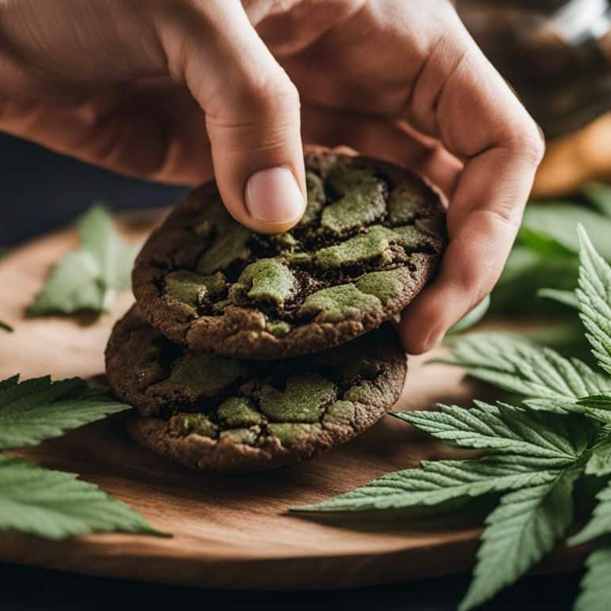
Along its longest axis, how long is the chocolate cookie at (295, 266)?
7.8 cm.
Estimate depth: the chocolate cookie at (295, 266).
32.2 cm.
